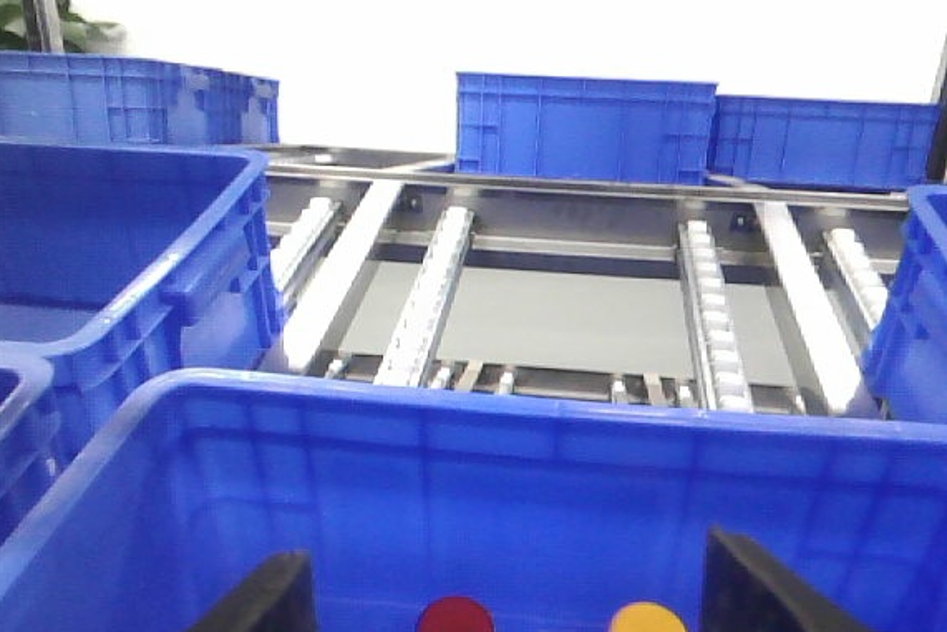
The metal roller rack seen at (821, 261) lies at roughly 99 centimetres from the camera.
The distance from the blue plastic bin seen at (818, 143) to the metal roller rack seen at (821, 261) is 79 centimetres.
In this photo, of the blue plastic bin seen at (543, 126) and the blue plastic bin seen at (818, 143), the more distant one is the blue plastic bin seen at (818, 143).
